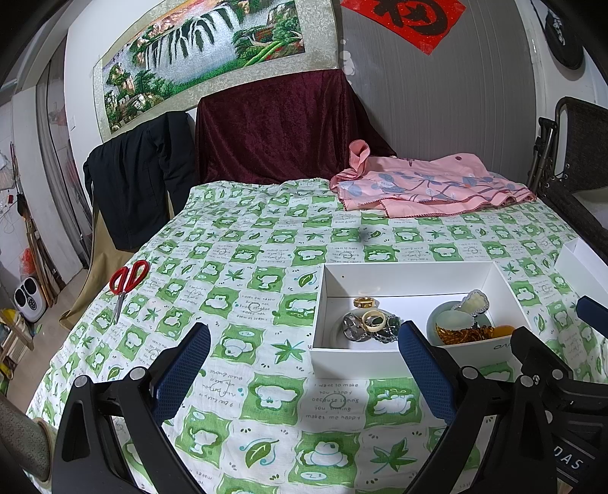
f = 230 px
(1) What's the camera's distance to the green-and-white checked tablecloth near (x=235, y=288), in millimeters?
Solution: 271
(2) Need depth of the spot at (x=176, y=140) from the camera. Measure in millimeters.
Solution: 643
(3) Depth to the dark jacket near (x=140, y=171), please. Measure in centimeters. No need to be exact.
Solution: 64
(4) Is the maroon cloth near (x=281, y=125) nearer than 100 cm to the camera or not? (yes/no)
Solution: Yes
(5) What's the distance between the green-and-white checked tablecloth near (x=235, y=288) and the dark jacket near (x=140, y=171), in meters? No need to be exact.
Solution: 0.72
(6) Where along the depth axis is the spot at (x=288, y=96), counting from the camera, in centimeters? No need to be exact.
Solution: 46
